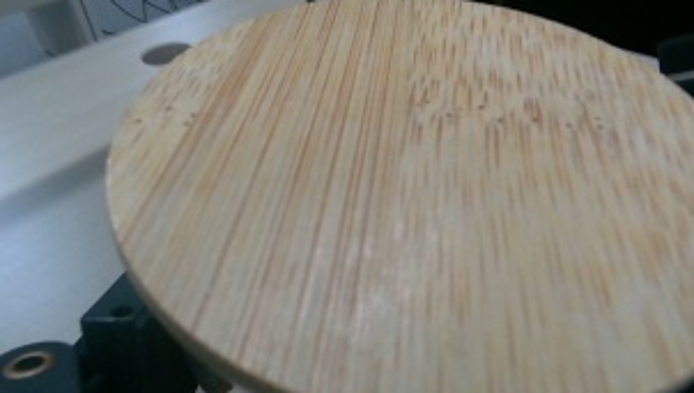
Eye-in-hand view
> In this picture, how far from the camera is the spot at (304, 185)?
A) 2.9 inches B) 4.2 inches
A
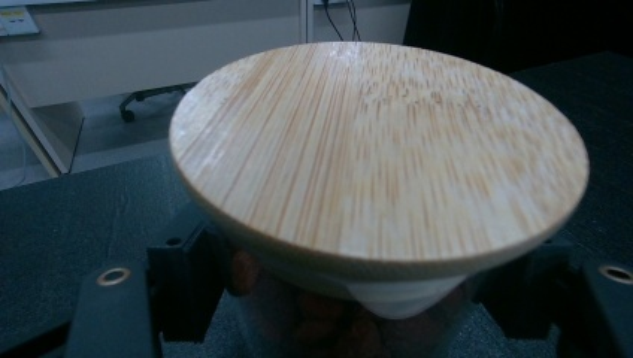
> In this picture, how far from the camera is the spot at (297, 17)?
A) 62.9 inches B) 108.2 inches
A
